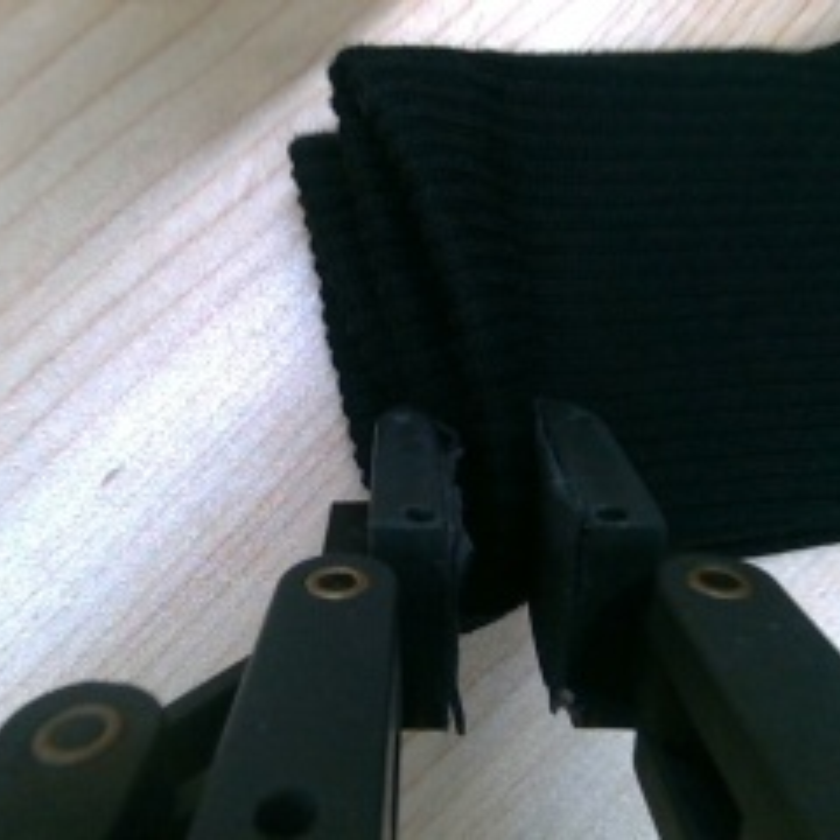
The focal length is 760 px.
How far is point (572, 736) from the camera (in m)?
0.115
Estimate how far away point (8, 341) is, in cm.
11.3
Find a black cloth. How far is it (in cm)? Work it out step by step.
Position in the image: (785, 253)
Edges: (717, 55), (757, 550)
Span in the image = √((757 - 717)² + (550 - 55)²) = 497 px
Actual span ≈ 6.9 cm
Distance from the camera = focal length · actual span / span in the image = 760 · 6.9 / 497 = 10.6 cm
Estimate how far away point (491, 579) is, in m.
0.092
